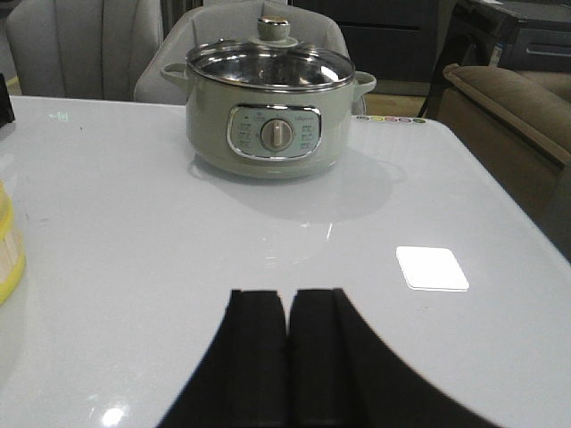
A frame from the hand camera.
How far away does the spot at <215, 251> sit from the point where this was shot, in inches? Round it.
19 in.
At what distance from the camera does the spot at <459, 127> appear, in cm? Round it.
The spot at <459, 127> sits about 156 cm away.
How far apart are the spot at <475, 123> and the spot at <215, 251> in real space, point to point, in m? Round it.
Just about 1.25 m.
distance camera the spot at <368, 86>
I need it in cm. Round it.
It's about 64 cm away.
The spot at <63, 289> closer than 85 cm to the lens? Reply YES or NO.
YES
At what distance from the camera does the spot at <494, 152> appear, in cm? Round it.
It's 134 cm away.
